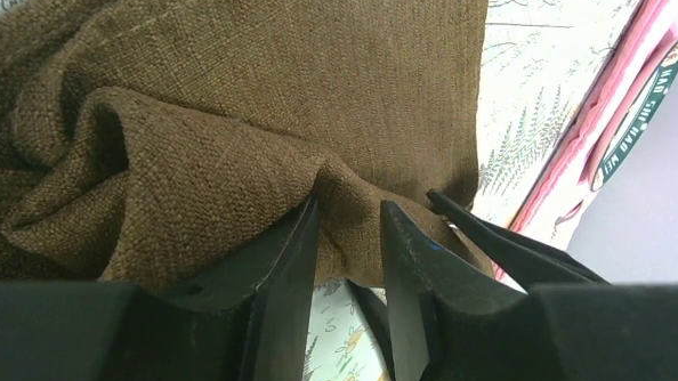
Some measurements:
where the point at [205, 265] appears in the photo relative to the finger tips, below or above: below
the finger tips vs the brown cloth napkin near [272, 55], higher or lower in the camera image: lower
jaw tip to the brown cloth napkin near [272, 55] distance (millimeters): 55
